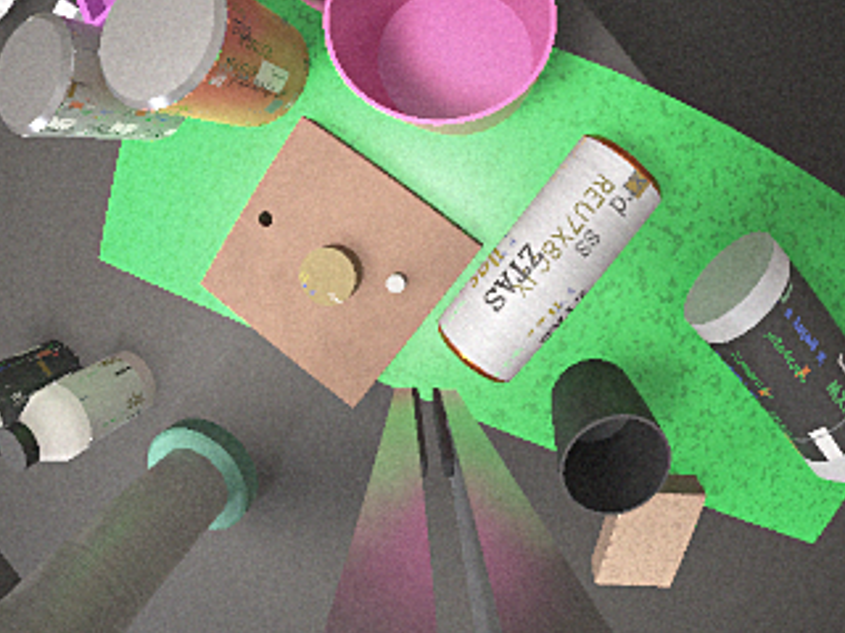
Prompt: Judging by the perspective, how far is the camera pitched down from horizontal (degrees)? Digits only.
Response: 74

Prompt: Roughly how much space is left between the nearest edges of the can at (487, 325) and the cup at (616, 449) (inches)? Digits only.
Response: 1.1

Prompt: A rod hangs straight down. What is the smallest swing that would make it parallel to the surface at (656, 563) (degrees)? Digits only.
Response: 90

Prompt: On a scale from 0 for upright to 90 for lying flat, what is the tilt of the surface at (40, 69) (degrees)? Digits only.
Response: 90

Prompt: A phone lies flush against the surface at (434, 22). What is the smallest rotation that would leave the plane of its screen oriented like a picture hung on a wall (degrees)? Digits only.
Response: 90

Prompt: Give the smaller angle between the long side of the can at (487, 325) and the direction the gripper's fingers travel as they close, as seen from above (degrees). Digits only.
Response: 55

